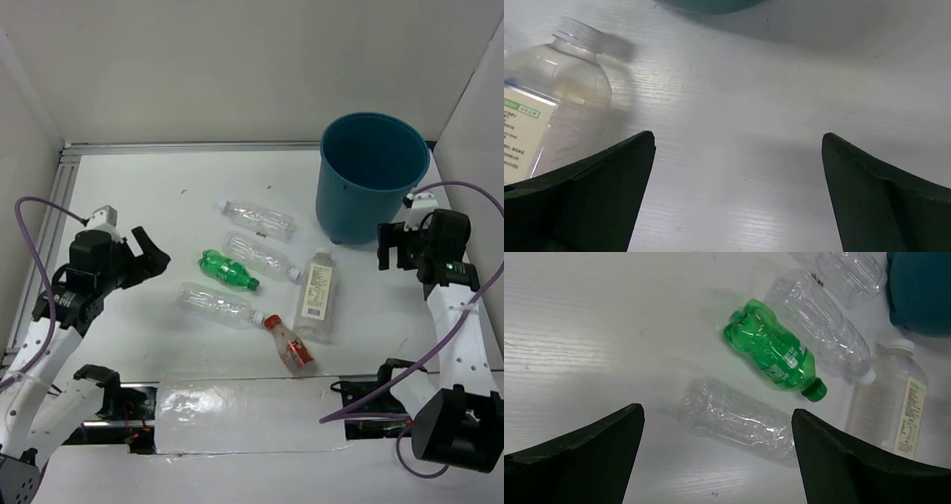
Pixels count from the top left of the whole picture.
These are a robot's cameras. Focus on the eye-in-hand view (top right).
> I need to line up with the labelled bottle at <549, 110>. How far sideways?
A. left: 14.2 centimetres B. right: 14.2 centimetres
A
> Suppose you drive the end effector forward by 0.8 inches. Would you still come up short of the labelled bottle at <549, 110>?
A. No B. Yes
B
